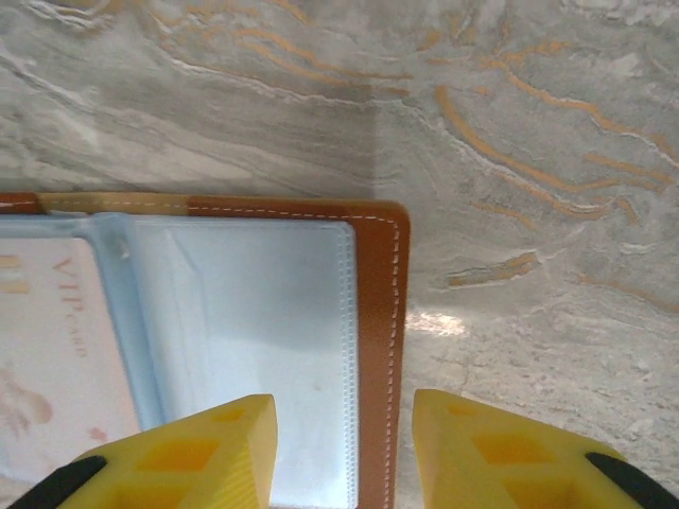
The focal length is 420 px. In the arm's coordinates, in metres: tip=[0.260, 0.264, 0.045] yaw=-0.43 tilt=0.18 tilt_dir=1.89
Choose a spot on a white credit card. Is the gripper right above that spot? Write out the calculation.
White credit card: pixel (67, 403)
Spot straight below the gripper: (355, 351)
Error right in the image ≈ -0.093 m
Error up in the image ≈ -0.022 m
Image right, in the arm's axes = (cos(yaw), sin(yaw)) = (cos(-0.43), sin(-0.43)) = (0.909, -0.417)
Image up, in the arm's axes = (-sin(yaw), cos(yaw)) = (0.417, 0.909)
Move = error right × image right + error up × image up = -0.093 × (0.909, -0.417) + (-0.022) × (0.417, 0.909) = (-0.094, 0.019) m
Target = tip + move = (0.260, 0.264) + (-0.094, 0.019) = (0.166, 0.283) m
Length of the move = √((-0.094)² + 0.019²) = 0.096 m
Lined up (within 0.02 m)? 0.096 ≥ 0.02, so no
